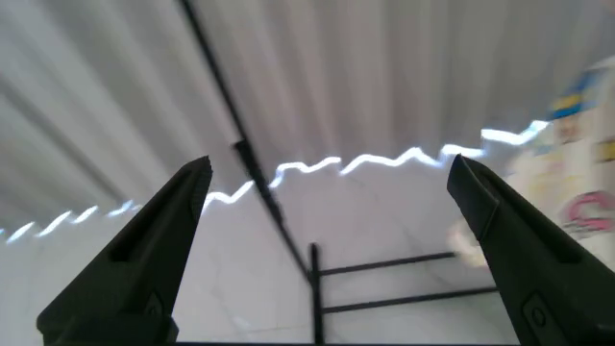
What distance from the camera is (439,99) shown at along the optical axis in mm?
1200

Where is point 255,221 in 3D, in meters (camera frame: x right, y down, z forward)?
(-0.207, 0.199, 1.331)

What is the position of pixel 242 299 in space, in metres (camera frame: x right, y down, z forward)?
(-0.220, 0.449, 1.121)

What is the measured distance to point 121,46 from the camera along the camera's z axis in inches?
36.40

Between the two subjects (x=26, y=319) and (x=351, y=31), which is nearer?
(x=351, y=31)

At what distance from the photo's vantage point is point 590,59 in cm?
105.9

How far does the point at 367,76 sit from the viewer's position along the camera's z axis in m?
1.111

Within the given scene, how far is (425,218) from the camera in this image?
1.208m

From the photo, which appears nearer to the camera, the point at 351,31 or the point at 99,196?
the point at 351,31

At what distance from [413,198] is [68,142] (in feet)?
4.438

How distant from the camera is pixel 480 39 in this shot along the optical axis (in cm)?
101.2

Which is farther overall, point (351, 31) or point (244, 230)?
point (244, 230)

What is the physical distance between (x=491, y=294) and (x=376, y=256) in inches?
14.93

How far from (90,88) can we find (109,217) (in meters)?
0.715

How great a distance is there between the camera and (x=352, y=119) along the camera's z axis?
1.250m

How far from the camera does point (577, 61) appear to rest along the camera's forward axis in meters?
1.063

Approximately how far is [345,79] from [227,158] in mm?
587

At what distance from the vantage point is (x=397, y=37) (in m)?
0.999

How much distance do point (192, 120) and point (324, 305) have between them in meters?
0.813

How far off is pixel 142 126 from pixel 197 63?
0.345m

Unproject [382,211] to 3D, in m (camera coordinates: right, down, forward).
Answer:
(0.320, 0.151, 1.263)
